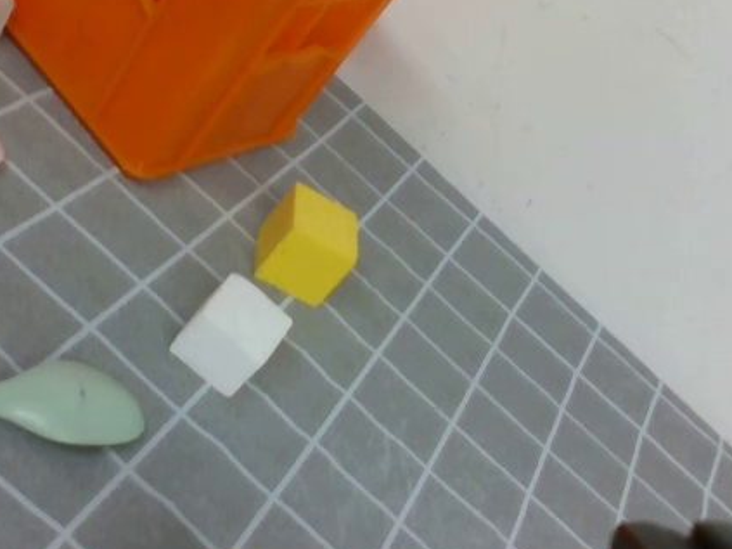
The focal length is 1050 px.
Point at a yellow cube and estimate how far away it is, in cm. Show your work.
Position in the image: (308, 236)
Edge pixels: (283, 290), (333, 201)
Size in pixels = sqrt((333 - 283)**2 + (290 - 201)**2) = 102 px
Real size ~ 4.7 cm
Distance = focal length * real size / size in pixels = 1050 * 4.7 / 102 = 48.4 cm
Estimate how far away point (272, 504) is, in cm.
40.3
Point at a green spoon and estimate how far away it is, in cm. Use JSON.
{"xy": [70, 404], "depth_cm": 35.9}
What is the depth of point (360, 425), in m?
0.46
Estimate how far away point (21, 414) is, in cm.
35.3
